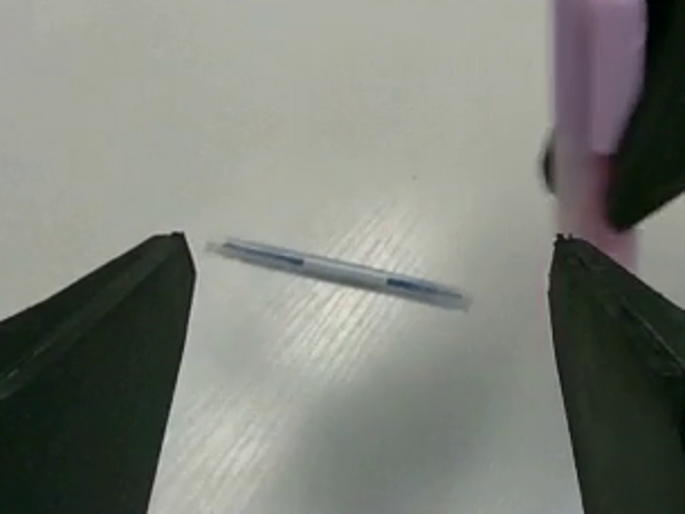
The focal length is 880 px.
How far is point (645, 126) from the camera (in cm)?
21.5
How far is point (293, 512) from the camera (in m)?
0.430
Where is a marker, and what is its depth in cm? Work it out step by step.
Pixel: (594, 115)
Edges: (554, 118), (628, 120)
Apparent size = sqrt((628 - 554)^2 + (120 - 118)^2) = 74 px
Actual size: about 1.8 cm
Distance from the camera = focal length * actual size / apparent size = 880 * 1.8 / 74 = 21.4 cm
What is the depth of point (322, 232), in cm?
50.8
